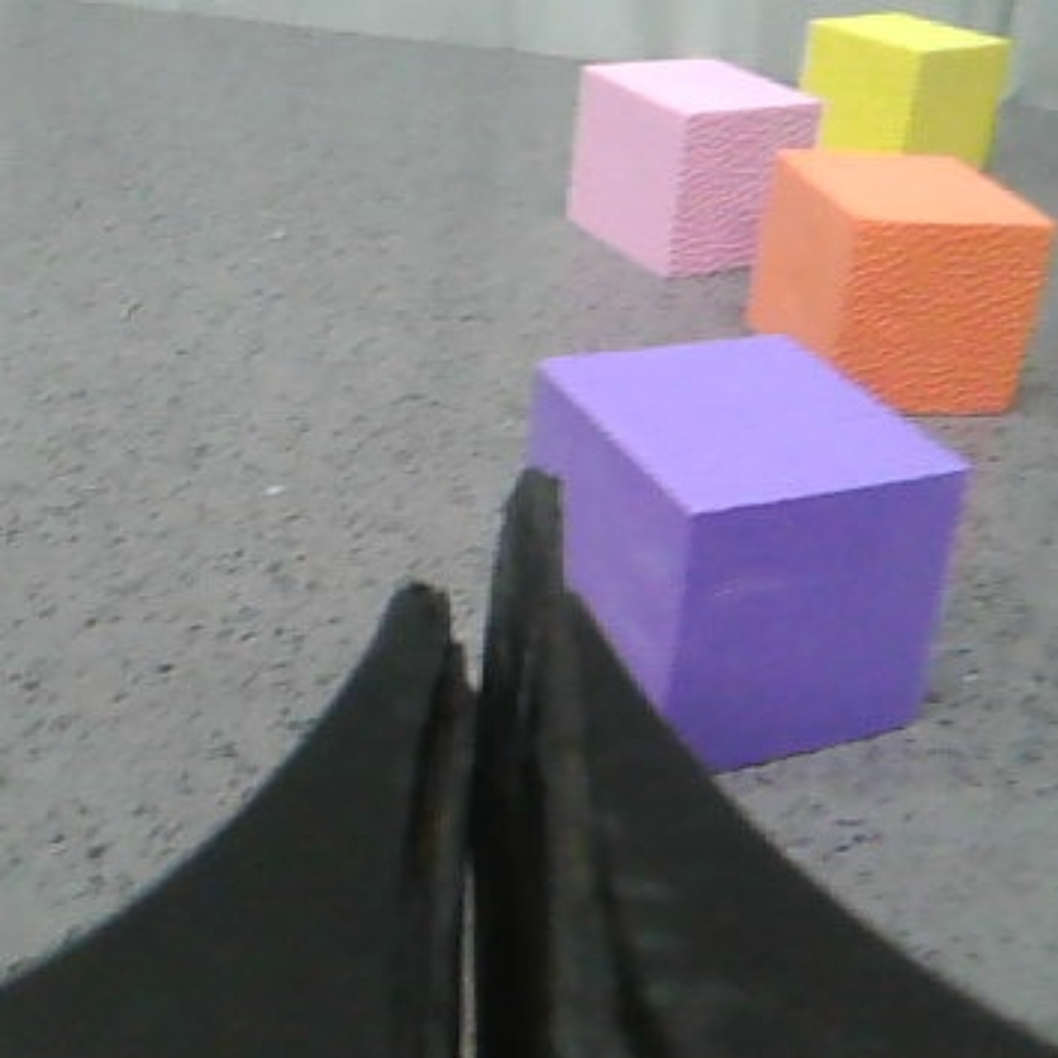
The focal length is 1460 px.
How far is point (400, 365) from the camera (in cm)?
41.8
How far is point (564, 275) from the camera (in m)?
0.494
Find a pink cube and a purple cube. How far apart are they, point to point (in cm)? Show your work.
Pink cube: pixel (675, 138), depth: about 48.3 cm
Purple cube: pixel (761, 520), depth: about 24.9 cm
Difference across the image: about 10.2 cm
Depth difference = 48.3 - 24.9 = 23.4 cm
Distance = sqrt(difference across the image^2 + depth difference^2) = sqrt(10.2^2 + 23.4^2) = 25.5 cm
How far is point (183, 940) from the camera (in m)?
0.069
